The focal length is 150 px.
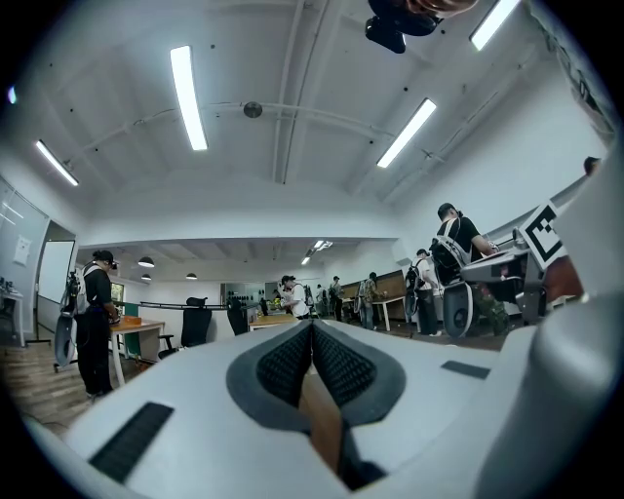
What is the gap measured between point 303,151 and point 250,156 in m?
1.01

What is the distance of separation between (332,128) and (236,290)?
5.36 meters

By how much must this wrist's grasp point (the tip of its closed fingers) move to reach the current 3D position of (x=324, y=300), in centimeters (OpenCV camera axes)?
(50.6, 197.2, 523.3)

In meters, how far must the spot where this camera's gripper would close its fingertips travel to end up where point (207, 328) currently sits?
2.21

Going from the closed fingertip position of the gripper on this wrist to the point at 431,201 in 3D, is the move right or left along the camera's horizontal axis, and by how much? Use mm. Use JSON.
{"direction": "right", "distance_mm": 2473}

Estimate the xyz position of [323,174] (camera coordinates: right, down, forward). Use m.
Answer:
(0.271, -1.549, 2.953)

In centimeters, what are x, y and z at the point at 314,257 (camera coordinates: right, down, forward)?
(15.0, 41.2, 564.6)

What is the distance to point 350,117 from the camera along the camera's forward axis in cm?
178.1

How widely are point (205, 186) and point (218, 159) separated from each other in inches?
23.99

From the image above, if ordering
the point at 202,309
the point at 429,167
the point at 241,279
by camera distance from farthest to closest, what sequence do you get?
the point at 241,279
the point at 429,167
the point at 202,309

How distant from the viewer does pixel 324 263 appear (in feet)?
18.70

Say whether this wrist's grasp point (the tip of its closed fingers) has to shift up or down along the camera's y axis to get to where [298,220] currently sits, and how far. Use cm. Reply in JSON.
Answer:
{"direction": "up", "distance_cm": 55.0}

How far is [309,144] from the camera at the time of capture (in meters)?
2.24

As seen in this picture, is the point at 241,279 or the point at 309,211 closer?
the point at 309,211

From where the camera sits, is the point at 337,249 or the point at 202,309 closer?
the point at 202,309

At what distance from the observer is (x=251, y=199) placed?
2.63m

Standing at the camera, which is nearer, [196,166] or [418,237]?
[196,166]

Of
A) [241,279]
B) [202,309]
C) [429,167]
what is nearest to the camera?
[202,309]

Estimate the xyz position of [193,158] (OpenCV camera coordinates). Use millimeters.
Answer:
(-2261, -1722, 2135)

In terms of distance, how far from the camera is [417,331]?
2.40 m

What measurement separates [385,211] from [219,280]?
5763mm

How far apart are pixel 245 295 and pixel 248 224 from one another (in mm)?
3369

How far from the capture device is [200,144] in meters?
1.29

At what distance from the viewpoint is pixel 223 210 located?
2429 millimetres

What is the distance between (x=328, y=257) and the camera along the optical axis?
18.732 feet

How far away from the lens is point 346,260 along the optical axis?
561.6cm

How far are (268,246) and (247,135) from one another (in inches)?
139.07
